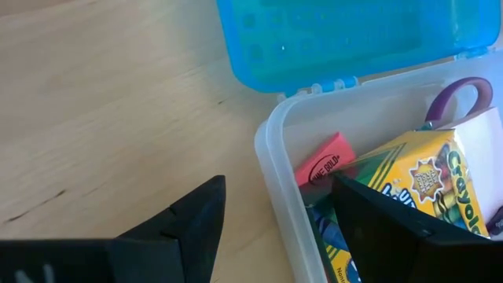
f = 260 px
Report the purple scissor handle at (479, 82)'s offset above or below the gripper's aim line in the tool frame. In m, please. 0.034m up
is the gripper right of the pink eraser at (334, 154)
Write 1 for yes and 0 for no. 0
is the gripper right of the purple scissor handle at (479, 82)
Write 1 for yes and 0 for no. 0
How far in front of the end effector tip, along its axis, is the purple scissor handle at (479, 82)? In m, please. Approximately 0.099m
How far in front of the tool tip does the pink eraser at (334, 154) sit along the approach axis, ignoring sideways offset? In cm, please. Approximately 3.4cm
